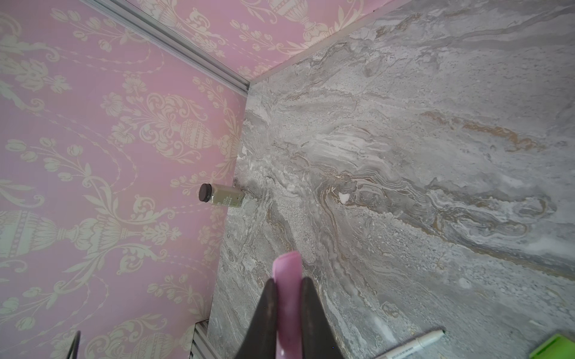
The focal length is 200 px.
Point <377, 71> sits 31.2 cm from the camera.
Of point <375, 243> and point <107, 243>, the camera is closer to point <375, 243>.
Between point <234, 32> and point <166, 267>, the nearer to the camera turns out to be point <234, 32>.
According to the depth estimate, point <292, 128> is 43.7 cm from the camera.
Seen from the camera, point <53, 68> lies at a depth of 40.0 cm.
